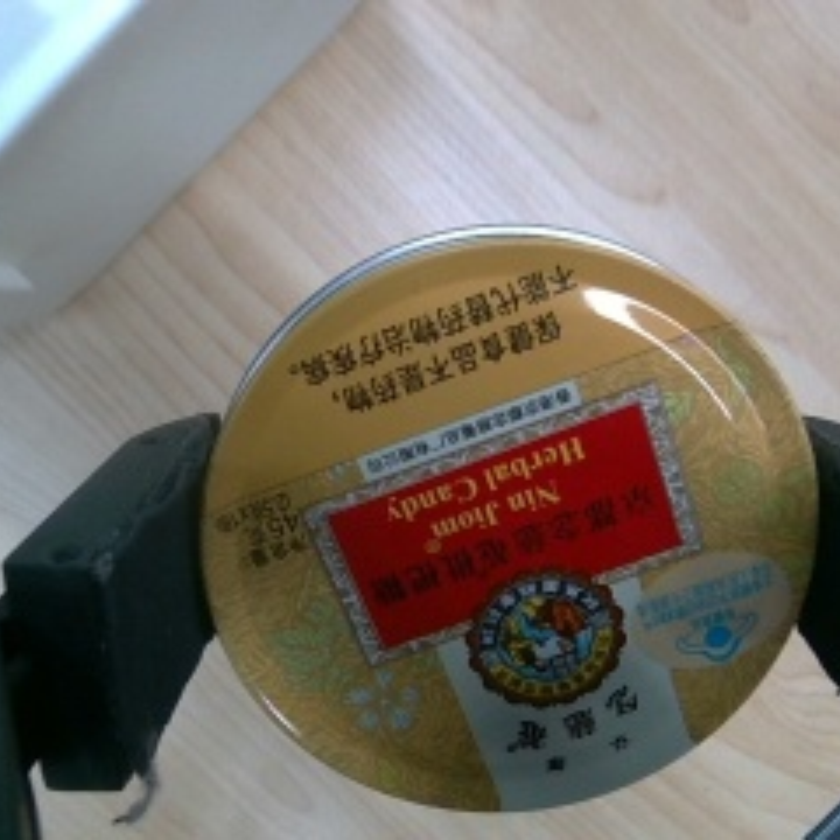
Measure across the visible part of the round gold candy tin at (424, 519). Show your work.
Real span ≈ 5.9 cm
Edges: (208, 519), (813, 519)
Span in pixels = 813 - 208 = 605 px
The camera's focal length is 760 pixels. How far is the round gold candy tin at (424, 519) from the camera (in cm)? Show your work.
Depth = focal length × real span / span in pixels = 760 × 5.9 / 605 = 7.4 cm
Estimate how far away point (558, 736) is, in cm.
7.8
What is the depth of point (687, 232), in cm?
24.2
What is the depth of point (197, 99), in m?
0.17
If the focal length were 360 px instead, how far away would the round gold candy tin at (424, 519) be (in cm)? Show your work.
Depth = focal length × real span / span in pixels = 360 × 5.9 / 605 = 3.5 cm
